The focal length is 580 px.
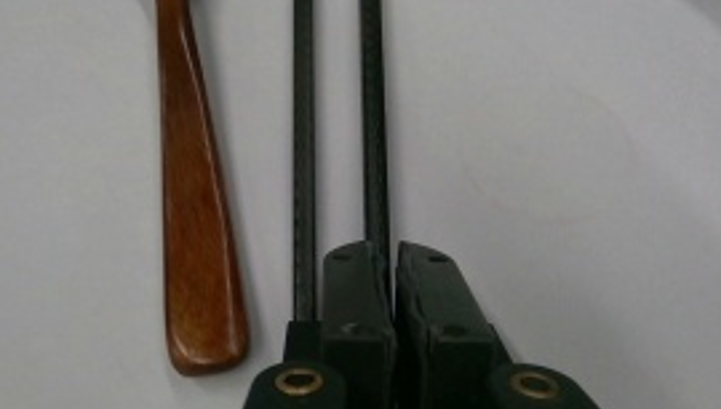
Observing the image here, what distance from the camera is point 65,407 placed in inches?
4.16

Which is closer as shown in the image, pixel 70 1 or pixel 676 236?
pixel 676 236

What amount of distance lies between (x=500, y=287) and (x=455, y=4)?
8.2cm

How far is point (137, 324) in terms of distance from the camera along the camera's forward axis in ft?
0.375

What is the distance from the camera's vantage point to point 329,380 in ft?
0.211

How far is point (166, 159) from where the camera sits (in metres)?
0.128

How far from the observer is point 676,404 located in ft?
0.343

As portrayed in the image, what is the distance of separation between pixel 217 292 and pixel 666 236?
92 mm

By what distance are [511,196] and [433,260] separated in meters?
0.043

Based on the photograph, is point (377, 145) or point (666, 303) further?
point (377, 145)

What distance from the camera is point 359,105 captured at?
143mm

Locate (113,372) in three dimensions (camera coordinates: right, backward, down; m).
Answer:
(-0.049, -0.109, 0.033)

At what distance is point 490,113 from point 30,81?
0.118m

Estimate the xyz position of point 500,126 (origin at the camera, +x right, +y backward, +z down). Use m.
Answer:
(0.032, -0.138, -0.018)

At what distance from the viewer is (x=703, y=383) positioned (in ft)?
0.350

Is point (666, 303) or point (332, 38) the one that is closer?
point (666, 303)

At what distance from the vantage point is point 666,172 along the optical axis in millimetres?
131

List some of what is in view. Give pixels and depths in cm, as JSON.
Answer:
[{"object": "wooden spoon", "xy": [196, 193], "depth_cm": 12.2}]
